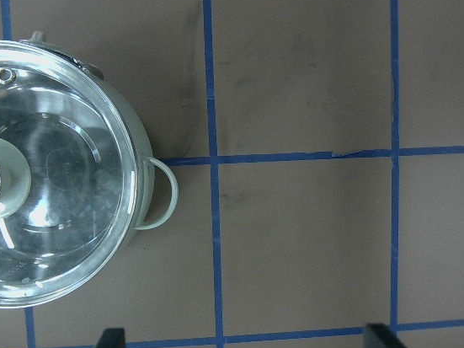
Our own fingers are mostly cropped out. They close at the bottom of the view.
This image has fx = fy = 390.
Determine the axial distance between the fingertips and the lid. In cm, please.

23.6 cm

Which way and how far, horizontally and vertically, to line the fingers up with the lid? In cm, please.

left 18.6 cm / up 5.2 cm

